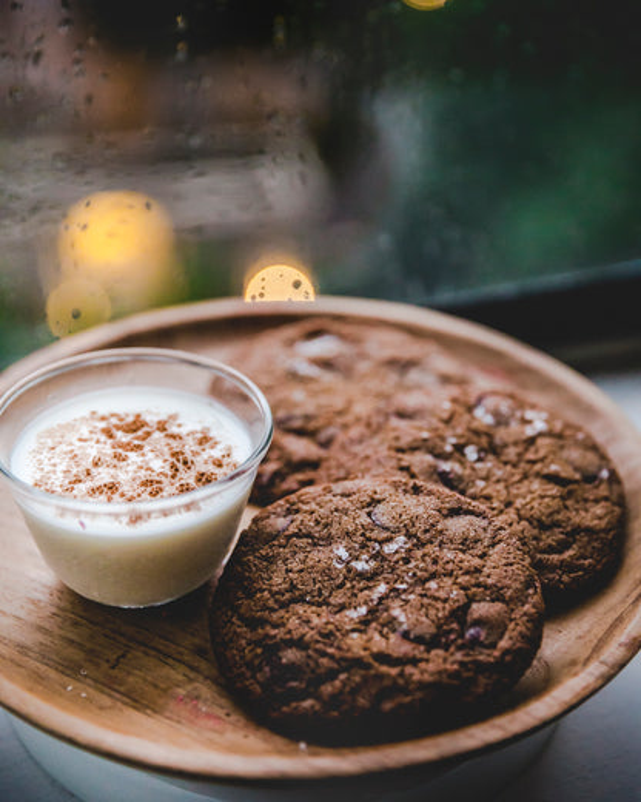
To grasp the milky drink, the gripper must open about 6.6 centimeters.
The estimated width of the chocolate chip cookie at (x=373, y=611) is 8.8 centimeters.
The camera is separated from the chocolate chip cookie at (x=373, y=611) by 32.8 centimeters.
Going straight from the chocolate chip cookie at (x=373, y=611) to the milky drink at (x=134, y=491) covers 7.5 centimeters.
